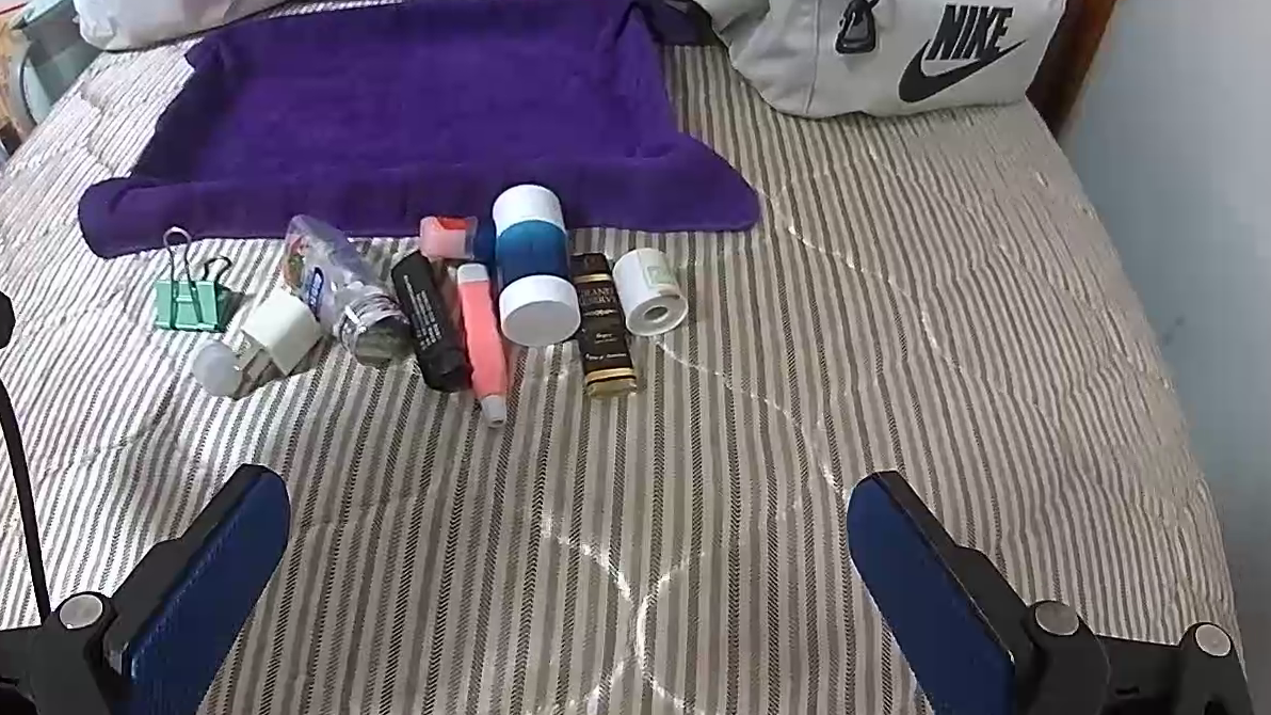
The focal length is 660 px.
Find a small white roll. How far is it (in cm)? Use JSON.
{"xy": [654, 305], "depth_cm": 29.3}
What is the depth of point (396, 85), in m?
0.438
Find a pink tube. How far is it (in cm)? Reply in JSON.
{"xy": [488, 364], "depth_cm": 28.5}
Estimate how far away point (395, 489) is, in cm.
25.6
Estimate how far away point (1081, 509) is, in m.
0.239
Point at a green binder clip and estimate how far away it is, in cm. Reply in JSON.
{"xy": [186, 301], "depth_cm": 30.5}
